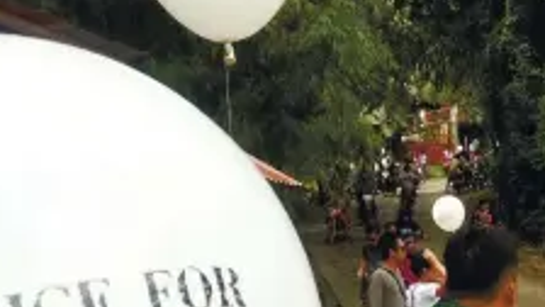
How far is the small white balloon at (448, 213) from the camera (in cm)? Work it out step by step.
Edges: (448, 194), (448, 233)
True size ≈ 30.4 cm
Size in the image = 233 - 194 = 39 px
Focal length ≈ 960 px
Distance = focal length · true size / size in the image = 960 · 30.4 / 39 = 748.3 cm
